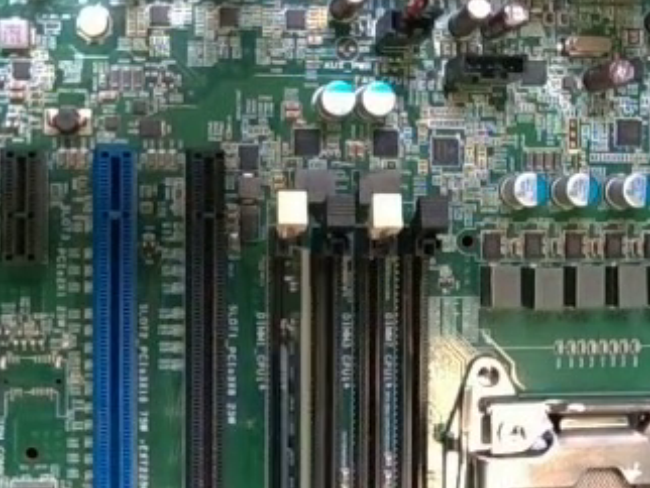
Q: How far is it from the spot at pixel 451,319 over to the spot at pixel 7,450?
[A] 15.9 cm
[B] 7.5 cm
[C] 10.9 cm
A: [C] 10.9 cm
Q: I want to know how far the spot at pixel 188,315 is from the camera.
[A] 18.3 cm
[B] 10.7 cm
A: [A] 18.3 cm
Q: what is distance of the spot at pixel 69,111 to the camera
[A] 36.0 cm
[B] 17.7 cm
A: [B] 17.7 cm
